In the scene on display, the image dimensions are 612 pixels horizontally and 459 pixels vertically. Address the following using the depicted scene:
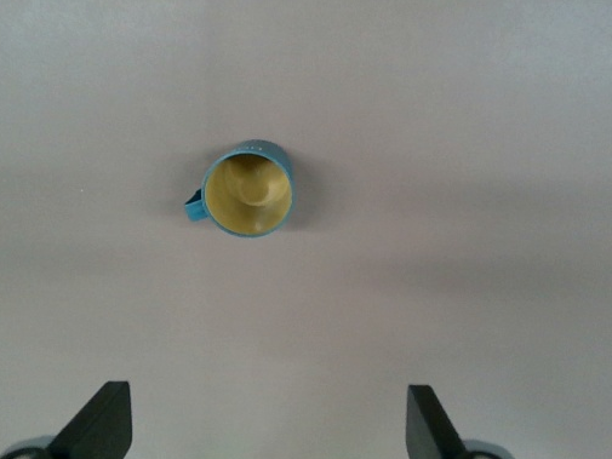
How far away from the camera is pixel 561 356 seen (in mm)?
588

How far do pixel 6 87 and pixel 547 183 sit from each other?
591 mm

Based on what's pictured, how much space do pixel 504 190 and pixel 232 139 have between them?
1.004 ft

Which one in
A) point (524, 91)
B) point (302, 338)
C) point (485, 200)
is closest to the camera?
point (524, 91)

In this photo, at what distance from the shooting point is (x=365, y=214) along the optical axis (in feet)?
1.737

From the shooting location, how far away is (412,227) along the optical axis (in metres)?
0.534

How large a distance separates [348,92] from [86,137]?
11.21 inches

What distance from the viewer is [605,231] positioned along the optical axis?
536mm

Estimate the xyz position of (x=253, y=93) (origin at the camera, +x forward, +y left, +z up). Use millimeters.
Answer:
(488, 54, 142)

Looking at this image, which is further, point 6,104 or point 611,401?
point 611,401

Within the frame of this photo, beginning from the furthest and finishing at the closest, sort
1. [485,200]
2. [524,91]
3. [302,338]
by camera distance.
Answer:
[302,338]
[485,200]
[524,91]

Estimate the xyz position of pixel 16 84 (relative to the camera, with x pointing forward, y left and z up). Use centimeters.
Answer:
(48.4, 30.3, 15.2)

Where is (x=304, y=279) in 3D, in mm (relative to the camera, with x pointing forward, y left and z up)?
(554, 1, -58)

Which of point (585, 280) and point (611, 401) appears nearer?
point (585, 280)

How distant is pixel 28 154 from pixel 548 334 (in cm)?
64.3

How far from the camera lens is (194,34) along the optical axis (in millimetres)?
469

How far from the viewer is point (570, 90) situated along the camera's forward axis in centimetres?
48.7

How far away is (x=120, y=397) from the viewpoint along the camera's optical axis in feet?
0.466

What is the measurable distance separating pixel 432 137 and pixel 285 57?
17.6 centimetres

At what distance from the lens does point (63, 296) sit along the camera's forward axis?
0.560 m

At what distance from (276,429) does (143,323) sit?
224mm

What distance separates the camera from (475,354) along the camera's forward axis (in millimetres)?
586
